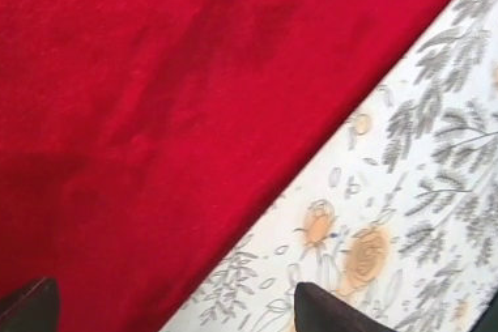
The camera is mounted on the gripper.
Measure the sideways offset of the cloth near (x=75, y=98) from the jaws. [cm] Return JSON. Count right as positive. Answer: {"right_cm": -3.1}
